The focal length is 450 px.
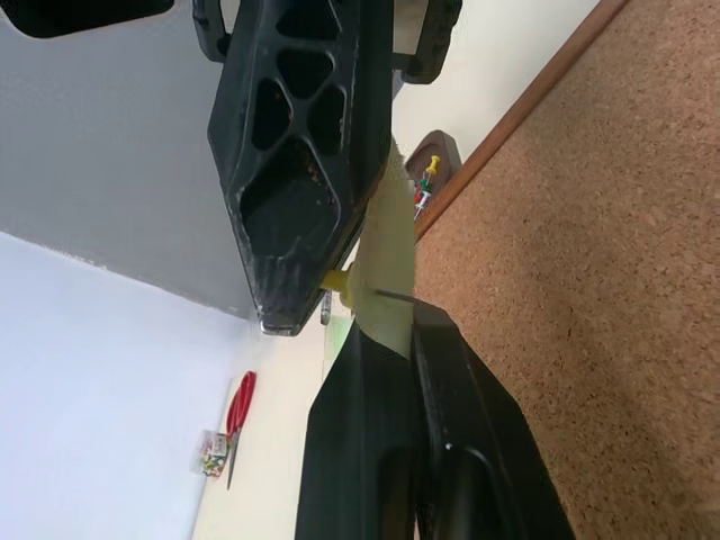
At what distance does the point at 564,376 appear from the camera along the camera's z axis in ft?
0.48

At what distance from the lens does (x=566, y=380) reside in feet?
0.47

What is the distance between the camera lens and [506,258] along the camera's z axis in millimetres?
197

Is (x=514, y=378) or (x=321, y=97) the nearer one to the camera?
(x=321, y=97)

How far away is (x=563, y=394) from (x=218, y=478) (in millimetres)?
578

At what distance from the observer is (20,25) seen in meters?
0.11

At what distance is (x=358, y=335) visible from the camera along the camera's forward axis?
0.07 m

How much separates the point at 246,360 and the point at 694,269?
2.275 ft

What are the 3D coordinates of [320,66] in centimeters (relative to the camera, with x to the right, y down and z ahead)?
(-0.6, -3.0, 6.5)

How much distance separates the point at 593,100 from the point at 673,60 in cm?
3.2

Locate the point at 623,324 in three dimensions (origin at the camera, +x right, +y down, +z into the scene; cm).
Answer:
(8.1, 1.6, 13.4)

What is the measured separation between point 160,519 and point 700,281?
73.6 cm

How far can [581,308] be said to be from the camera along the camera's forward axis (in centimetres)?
15.0

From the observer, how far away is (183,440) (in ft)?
2.33

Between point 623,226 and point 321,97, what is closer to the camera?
point 321,97

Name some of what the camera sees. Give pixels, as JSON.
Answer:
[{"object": "yellow-headed pushpin", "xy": [335, 279]}]

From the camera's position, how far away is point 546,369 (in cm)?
15.4

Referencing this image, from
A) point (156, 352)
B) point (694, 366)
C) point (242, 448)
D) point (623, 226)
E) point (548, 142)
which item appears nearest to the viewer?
point (694, 366)
